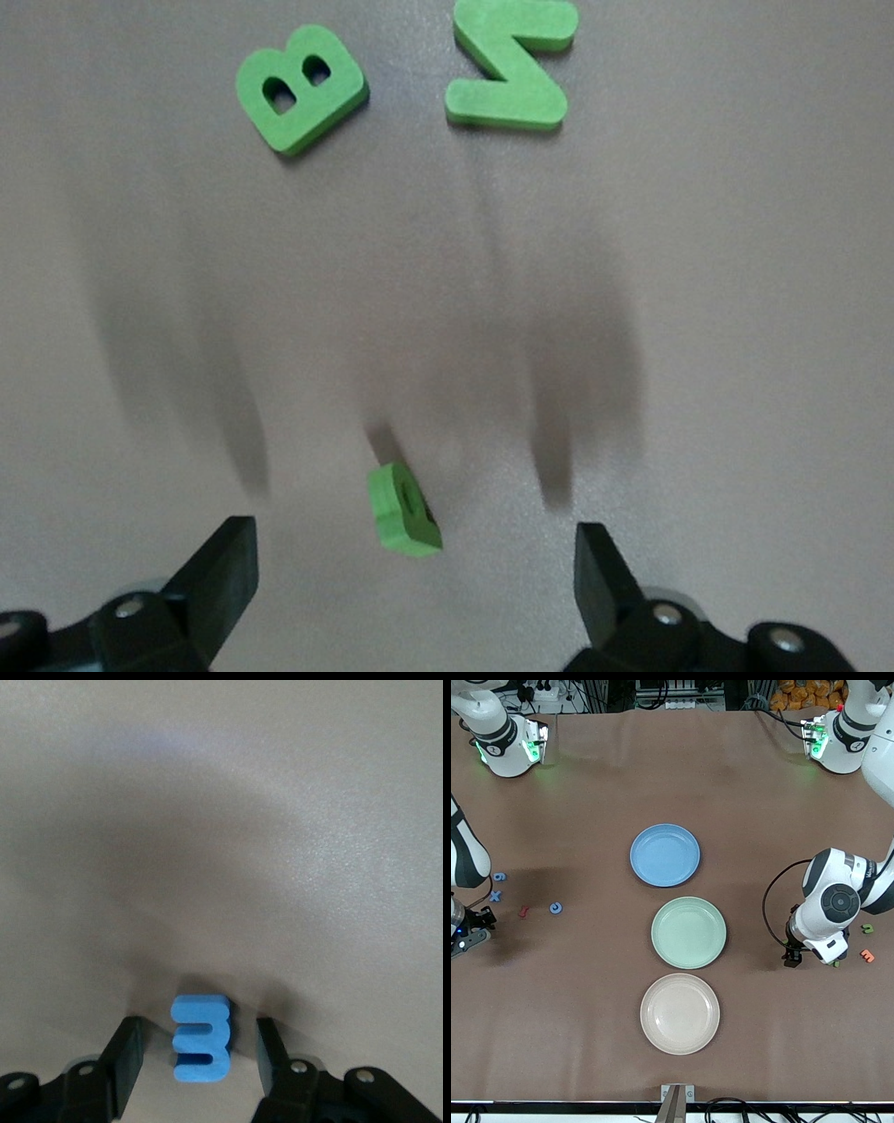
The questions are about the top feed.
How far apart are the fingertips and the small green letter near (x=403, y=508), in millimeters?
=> Around 24 mm to the small green letter near (x=403, y=508).
